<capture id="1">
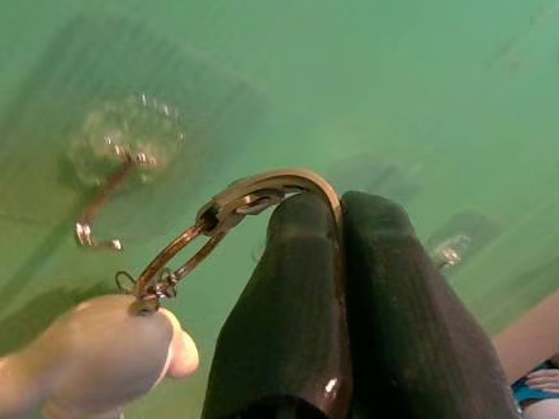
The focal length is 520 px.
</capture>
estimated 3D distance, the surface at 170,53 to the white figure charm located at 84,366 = 7.0 centimeters
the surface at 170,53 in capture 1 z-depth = 9.7 centimeters
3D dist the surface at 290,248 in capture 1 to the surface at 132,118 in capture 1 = 4.7 centimeters
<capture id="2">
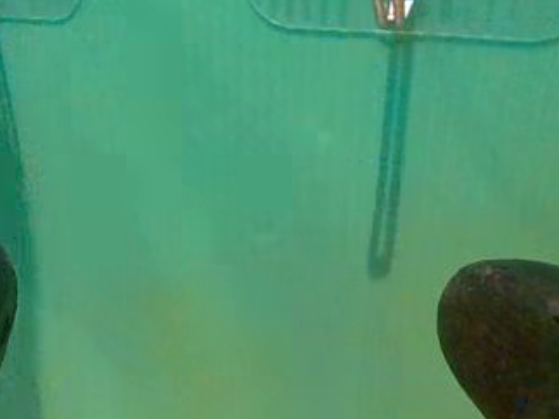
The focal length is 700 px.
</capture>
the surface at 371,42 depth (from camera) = 12.4 centimeters
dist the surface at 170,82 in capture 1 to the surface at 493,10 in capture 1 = 8.6 centimeters
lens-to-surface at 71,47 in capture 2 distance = 15.2 centimeters
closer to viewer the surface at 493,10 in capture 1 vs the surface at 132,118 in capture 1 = the surface at 132,118 in capture 1
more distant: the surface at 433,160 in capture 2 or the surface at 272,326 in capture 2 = the surface at 272,326 in capture 2
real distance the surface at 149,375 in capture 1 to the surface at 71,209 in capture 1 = 4.2 centimeters
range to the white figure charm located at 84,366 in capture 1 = 11.6 centimeters
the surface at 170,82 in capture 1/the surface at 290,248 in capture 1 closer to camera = the surface at 290,248 in capture 1
